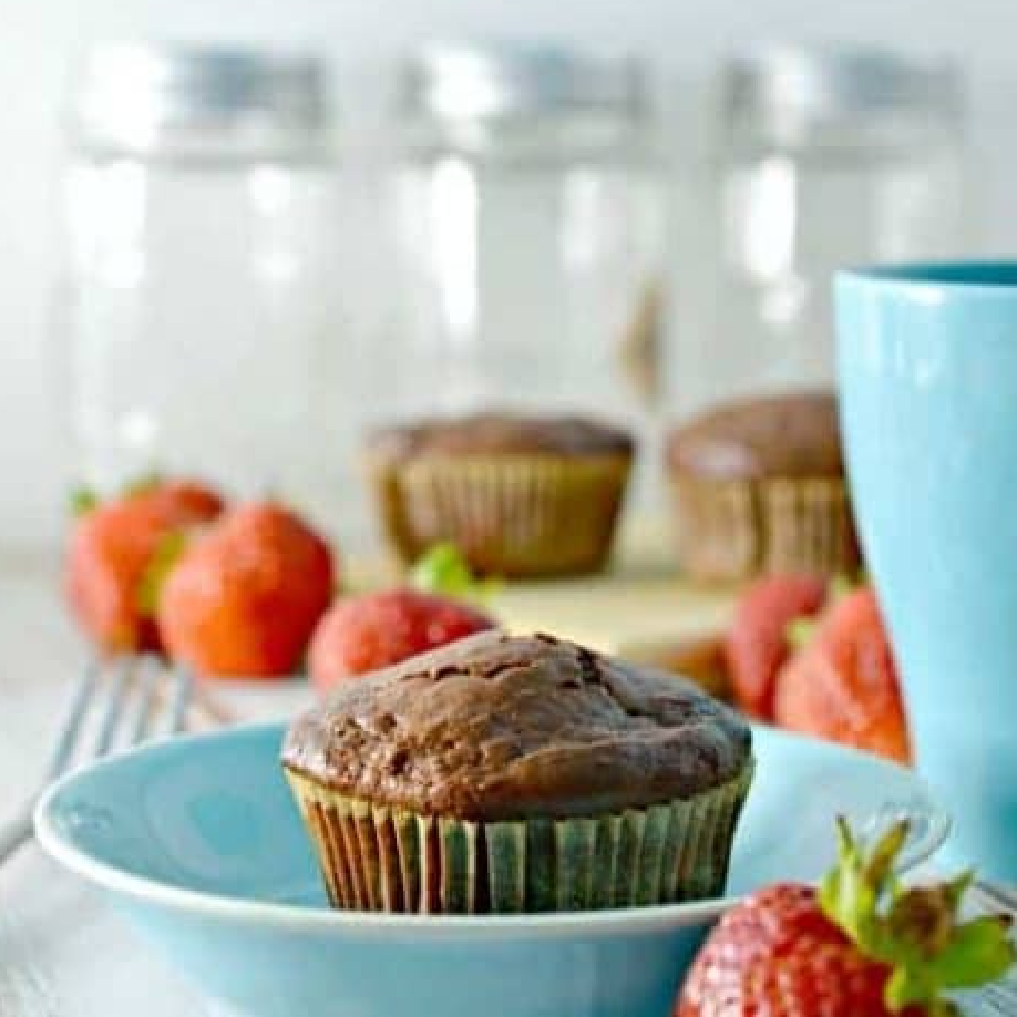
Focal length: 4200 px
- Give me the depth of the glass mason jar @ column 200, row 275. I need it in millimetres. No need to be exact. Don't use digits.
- one thousand two hundred seventy-two millimetres
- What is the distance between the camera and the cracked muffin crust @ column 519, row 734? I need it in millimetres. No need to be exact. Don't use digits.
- seven hundred eighteen millimetres
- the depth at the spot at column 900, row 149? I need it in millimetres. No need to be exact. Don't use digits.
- one thousand three hundred two millimetres
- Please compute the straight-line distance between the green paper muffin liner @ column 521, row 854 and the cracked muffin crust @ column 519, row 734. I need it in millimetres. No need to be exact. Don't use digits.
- twenty millimetres
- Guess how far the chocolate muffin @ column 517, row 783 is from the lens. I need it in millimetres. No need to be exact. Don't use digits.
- seven hundred ten millimetres
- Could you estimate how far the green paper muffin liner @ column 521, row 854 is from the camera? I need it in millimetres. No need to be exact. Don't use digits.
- seven hundred fifteen millimetres
